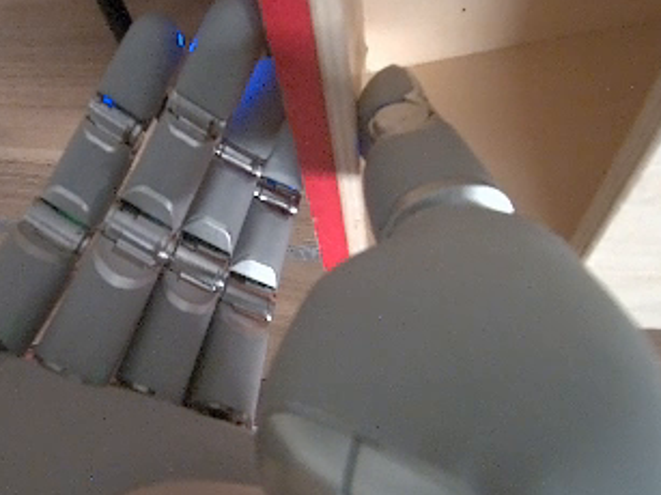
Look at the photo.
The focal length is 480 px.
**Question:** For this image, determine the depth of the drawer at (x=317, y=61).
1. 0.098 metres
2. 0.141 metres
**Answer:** 1

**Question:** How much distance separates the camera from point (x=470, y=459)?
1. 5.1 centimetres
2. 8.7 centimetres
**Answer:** 1

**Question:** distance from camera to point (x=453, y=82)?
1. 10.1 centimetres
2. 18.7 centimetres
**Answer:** 2

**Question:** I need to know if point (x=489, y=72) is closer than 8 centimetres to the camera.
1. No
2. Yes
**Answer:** 1

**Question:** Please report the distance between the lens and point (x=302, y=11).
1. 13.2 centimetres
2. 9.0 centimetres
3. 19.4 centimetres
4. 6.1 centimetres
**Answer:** 2

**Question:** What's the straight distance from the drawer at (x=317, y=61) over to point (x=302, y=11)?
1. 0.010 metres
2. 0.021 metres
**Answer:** 1

